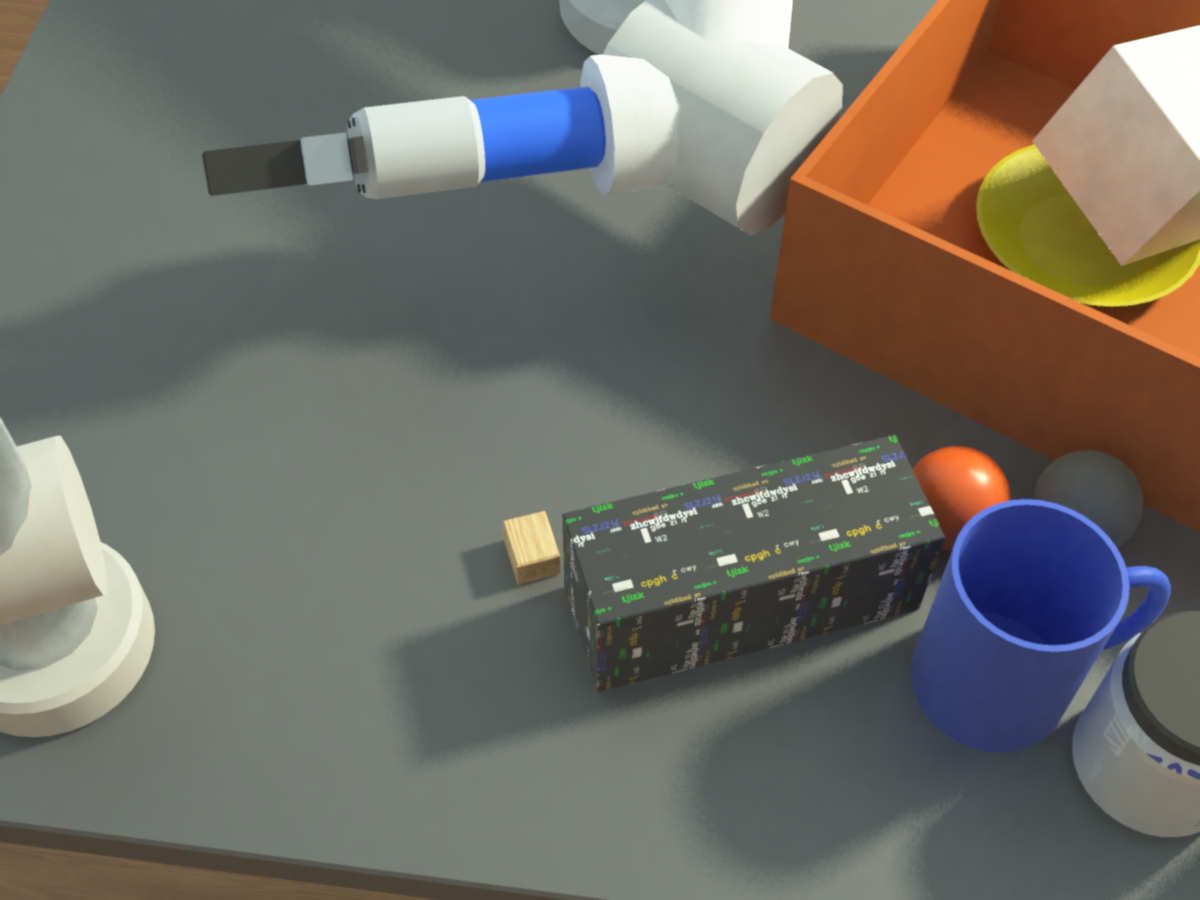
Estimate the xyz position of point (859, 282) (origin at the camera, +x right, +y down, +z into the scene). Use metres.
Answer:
(0.147, -0.095, 0.864)

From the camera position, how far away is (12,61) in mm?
2458

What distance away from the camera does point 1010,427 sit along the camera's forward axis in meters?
0.88

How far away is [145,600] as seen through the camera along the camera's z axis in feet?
2.61

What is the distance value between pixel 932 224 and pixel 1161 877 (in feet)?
1.41

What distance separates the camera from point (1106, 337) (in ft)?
2.58

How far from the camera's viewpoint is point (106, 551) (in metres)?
0.80

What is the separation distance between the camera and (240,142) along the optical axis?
102.0 cm

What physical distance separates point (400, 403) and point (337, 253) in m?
0.13

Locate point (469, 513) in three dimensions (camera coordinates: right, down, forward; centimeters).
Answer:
(-7.3, 3.6, 85.3)

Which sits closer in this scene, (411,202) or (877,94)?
(877,94)

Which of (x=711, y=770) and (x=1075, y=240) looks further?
(x=1075, y=240)

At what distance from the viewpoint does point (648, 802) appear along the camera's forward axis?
75.7cm

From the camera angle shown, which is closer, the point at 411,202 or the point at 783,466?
the point at 783,466

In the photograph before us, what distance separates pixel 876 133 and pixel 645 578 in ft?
1.12

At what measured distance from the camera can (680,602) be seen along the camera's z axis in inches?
29.00

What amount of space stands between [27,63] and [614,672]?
628 mm
